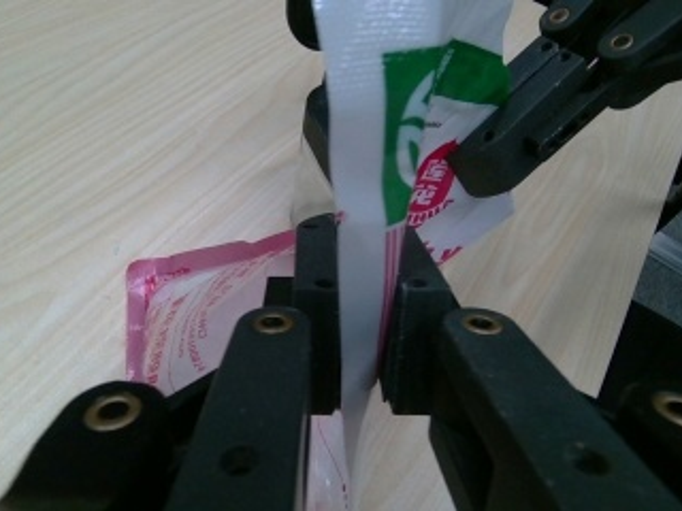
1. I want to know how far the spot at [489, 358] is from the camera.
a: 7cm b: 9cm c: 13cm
a
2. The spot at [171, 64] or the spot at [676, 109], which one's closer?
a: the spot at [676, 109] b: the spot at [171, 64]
b
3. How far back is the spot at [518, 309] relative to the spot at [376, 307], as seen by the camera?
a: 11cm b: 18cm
b
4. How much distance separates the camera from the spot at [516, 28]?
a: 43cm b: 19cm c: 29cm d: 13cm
a
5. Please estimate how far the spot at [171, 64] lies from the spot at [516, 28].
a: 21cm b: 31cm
b
